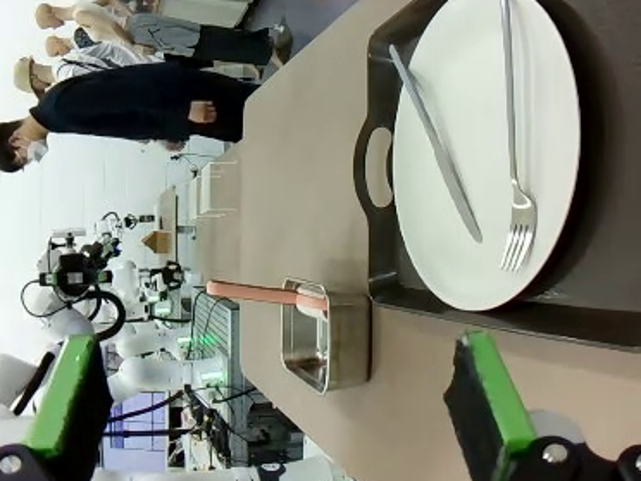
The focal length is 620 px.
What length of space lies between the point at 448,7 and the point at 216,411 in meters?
2.088

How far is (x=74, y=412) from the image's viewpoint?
115 millimetres

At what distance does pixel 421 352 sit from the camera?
60.5 cm

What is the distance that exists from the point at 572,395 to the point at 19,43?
15.134ft

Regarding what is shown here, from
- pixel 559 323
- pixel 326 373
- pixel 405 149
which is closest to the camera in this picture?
pixel 559 323

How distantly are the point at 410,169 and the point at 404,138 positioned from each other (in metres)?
0.033

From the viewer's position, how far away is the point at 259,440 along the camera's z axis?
2.453m

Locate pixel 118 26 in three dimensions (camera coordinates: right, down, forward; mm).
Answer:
(-1203, -1259, 3428)

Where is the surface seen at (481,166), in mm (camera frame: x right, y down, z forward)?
(129, -58, 488)

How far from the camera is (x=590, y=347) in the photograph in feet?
1.278

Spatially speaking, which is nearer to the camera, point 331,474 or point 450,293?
point 450,293

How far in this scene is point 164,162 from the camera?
4.556 meters

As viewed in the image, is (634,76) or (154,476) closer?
(634,76)

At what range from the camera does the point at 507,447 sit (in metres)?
0.105

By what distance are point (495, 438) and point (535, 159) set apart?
0.343 metres

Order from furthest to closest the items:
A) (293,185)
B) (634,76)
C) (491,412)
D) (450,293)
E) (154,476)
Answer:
(154,476), (293,185), (450,293), (634,76), (491,412)

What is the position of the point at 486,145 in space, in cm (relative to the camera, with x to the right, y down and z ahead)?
(13.2, -7.3, 48.0)

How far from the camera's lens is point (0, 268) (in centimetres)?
413.4

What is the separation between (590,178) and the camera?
0.388m

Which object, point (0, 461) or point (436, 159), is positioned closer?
point (0, 461)

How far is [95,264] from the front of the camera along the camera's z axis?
4.197ft

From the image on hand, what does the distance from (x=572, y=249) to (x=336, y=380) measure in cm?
35.5

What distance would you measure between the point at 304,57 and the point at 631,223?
2.313ft
